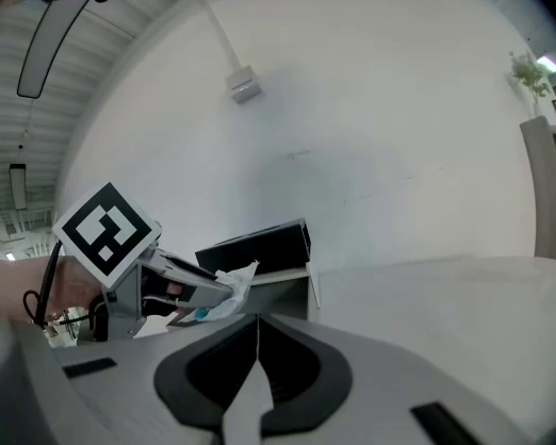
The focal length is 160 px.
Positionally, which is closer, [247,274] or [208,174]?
[247,274]

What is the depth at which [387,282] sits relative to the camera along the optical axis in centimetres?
30.2

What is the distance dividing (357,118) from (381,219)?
10.01 inches

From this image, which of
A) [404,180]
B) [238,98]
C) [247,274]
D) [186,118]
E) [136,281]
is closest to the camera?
[136,281]

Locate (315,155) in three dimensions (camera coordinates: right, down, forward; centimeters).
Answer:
(9.5, -16.4, 38.6)

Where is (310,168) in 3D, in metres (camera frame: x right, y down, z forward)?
(0.081, -0.133, 0.392)

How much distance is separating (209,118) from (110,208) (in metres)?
0.482

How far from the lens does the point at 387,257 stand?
14.52 inches

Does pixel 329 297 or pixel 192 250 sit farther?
pixel 192 250

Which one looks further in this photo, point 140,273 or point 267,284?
point 267,284

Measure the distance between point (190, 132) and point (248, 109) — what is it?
215 millimetres

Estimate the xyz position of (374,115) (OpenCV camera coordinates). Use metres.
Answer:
(0.245, -0.267, 0.342)

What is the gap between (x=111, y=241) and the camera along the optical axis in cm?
8.3

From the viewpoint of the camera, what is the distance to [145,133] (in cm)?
50.6

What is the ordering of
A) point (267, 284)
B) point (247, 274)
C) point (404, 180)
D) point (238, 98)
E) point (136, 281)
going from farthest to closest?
point (238, 98), point (404, 180), point (267, 284), point (247, 274), point (136, 281)

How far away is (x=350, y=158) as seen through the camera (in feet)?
1.209

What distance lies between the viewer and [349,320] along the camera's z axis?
23.6cm

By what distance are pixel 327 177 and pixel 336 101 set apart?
202mm

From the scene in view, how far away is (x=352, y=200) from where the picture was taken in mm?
378

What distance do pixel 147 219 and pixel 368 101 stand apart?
0.511m

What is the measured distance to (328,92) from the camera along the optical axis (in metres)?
0.358

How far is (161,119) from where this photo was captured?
479 mm

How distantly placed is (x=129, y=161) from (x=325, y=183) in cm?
82.9
